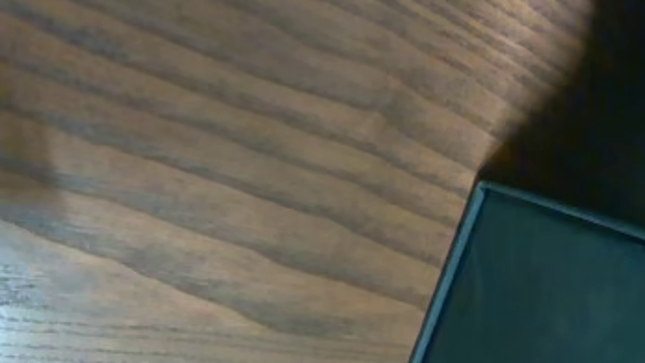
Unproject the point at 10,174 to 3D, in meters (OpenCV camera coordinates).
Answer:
(-0.072, -0.002, 0.135)

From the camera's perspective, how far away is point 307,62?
6.45 inches

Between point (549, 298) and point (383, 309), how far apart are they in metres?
0.052

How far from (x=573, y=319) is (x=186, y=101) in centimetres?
11.8

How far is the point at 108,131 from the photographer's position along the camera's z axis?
143mm

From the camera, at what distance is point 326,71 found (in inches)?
6.58

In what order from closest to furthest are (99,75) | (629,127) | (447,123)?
(99,75) → (447,123) → (629,127)

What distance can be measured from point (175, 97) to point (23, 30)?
0.037 m

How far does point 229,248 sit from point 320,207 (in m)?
0.029

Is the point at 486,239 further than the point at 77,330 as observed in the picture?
Yes

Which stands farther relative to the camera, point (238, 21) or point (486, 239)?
point (486, 239)

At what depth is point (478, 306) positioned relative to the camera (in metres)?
0.192

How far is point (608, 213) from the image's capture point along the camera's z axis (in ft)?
0.787

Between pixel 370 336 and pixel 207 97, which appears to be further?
pixel 370 336

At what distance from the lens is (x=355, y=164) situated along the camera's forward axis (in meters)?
0.179

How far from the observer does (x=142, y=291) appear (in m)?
0.157

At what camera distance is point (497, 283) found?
0.618 ft

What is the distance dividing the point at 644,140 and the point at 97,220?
20.1 cm

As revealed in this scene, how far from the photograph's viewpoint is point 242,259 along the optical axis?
0.169 metres

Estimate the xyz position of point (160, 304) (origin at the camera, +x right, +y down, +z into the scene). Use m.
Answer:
(-0.044, 0.033, 0.160)

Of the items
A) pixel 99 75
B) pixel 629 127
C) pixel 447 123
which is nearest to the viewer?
pixel 99 75

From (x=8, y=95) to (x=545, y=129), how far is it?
0.166 metres

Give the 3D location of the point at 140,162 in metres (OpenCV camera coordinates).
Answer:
(-0.045, -0.005, 0.149)
